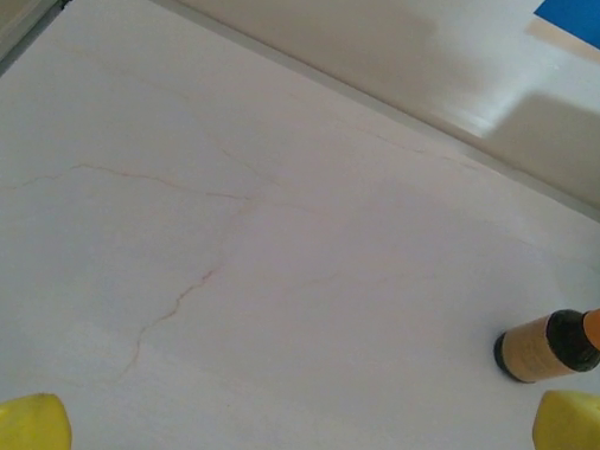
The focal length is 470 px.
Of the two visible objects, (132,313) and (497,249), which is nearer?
(132,313)

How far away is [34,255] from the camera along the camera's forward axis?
29.9 centimetres

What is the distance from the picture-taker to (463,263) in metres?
0.407

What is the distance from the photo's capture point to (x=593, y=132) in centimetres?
44.9

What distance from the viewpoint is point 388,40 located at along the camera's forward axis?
433mm

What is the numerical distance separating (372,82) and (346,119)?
0.208ft

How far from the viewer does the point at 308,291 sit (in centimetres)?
34.8

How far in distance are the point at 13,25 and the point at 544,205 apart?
51.0cm

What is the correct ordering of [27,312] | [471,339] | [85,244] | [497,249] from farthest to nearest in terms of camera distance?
[497,249]
[471,339]
[85,244]
[27,312]

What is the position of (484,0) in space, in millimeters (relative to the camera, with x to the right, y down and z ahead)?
(148, -181, 382)

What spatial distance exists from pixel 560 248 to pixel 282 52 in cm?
33.3

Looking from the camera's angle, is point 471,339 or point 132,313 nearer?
point 132,313

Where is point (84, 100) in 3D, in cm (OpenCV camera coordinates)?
(-16.7, -9.7, 36.1)

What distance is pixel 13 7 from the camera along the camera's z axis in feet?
1.271

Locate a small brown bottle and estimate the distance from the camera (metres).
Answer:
[561,345], 0.317 metres

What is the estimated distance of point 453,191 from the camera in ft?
1.447

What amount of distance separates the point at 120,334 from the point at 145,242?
6.7cm

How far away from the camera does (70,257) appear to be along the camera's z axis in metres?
0.305
